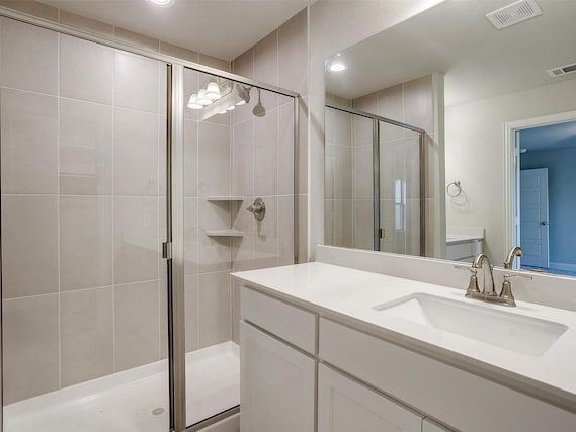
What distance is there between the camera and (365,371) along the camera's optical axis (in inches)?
33.1

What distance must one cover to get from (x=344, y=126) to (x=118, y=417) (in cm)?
192

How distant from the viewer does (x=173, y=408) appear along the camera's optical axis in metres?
1.46

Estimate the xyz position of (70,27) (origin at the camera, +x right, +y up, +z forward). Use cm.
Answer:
(-85, 74, 121)

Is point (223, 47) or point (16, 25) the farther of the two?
point (223, 47)

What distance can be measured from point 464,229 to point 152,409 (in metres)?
1.70

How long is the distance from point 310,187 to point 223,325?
989 millimetres

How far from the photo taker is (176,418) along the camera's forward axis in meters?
1.45

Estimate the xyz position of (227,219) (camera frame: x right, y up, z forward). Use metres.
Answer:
(-0.35, -0.02, 1.78)

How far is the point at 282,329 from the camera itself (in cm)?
112

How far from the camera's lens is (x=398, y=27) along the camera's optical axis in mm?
1403

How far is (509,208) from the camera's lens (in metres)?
1.11

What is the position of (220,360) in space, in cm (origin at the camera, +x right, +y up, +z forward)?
(-40, -85, 183)

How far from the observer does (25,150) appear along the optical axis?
1418 mm

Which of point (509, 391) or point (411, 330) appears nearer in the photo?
point (509, 391)

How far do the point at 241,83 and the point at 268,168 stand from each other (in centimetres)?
50

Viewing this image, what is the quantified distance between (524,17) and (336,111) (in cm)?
85

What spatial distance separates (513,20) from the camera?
1.07 metres

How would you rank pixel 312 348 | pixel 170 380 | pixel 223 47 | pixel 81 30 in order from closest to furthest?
pixel 312 348 < pixel 81 30 < pixel 170 380 < pixel 223 47

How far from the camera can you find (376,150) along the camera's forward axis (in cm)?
156

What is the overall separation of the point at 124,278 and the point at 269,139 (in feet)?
3.84

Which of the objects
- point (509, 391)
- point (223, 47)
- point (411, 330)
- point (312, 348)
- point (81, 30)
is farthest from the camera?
point (223, 47)

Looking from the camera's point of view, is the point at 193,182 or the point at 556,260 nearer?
the point at 556,260
